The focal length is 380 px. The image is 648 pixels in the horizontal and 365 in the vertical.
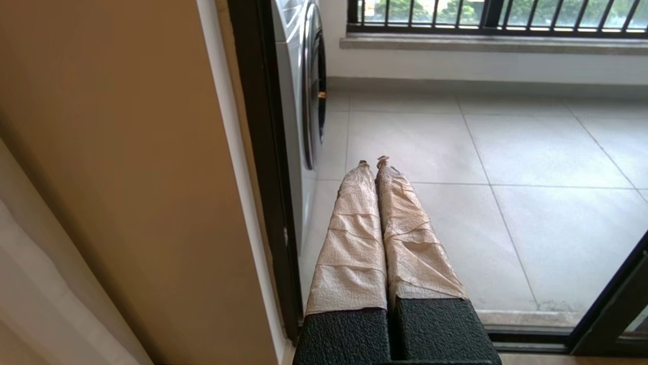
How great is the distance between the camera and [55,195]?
23.66 inches

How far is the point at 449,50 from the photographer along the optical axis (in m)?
2.04

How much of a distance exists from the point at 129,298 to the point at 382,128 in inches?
60.40

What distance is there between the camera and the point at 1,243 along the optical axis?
500mm

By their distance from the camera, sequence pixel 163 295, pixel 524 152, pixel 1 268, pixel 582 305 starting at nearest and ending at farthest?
pixel 1 268
pixel 163 295
pixel 582 305
pixel 524 152

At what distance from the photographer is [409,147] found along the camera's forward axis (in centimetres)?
187.5

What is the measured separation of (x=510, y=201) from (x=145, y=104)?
4.716 ft

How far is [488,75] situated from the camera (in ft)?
6.87

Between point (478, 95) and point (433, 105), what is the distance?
0.905 ft

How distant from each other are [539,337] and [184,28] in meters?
1.08

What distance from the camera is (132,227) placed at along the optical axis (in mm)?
635

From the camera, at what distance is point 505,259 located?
1.30 metres

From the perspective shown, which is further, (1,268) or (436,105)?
(436,105)

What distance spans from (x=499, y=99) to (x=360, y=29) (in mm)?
874

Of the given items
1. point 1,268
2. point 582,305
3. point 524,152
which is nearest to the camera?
point 1,268

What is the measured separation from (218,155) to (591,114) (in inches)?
82.22

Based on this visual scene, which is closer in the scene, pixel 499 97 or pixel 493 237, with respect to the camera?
pixel 493 237

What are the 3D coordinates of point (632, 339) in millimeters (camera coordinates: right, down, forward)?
(807, 410, 931)

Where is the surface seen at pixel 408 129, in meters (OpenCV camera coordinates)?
(0.448, -0.279, 1.995)

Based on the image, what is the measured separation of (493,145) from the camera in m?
1.82

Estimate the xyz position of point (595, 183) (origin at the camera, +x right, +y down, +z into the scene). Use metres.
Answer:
(1.148, 0.004, 1.542)

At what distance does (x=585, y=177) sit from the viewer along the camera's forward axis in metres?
1.58
